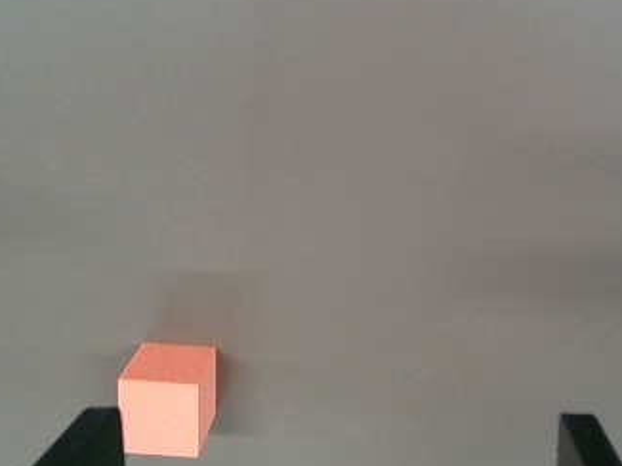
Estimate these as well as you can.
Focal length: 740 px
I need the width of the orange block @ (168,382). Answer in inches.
The orange block @ (168,382): about 2.8 inches.
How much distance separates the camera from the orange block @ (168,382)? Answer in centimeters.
That's 55.1 centimeters.
